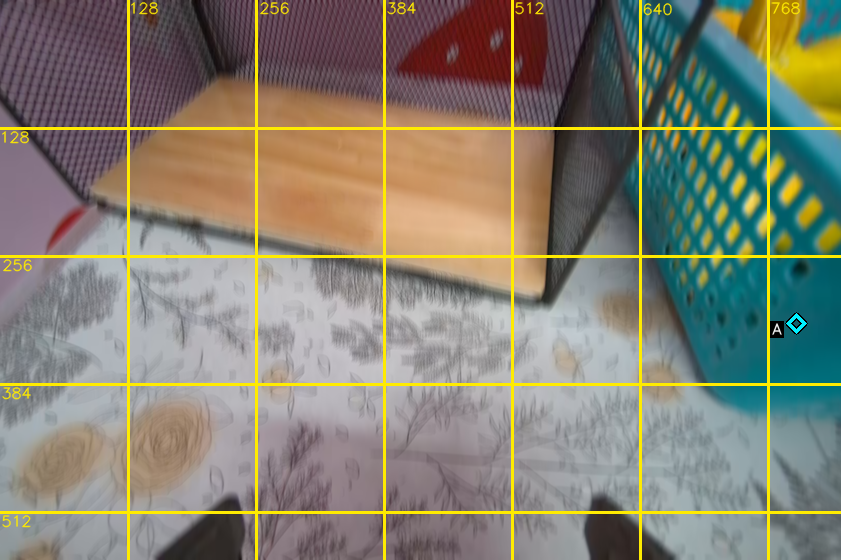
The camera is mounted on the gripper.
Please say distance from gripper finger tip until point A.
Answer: 142 mm in a straight line.
